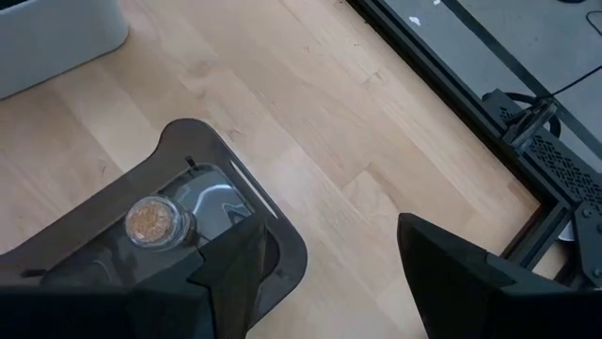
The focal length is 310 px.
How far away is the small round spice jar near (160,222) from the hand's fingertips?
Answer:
14.9 centimeters.
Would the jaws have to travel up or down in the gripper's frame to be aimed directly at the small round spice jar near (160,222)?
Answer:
Down.
